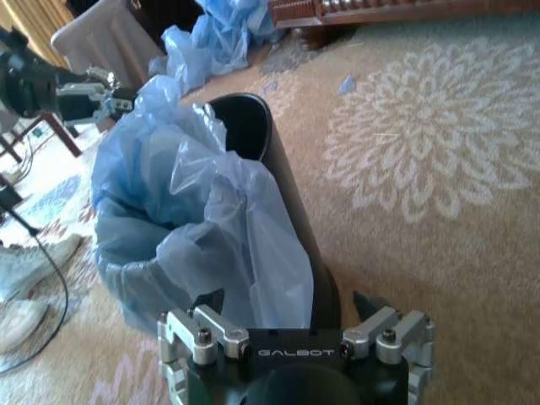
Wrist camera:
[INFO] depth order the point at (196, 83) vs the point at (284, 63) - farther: The point at (196, 83).
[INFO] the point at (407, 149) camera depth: 546 mm.
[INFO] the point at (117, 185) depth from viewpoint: 304 mm.
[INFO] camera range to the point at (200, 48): 1254 mm.
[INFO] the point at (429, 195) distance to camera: 467 mm.
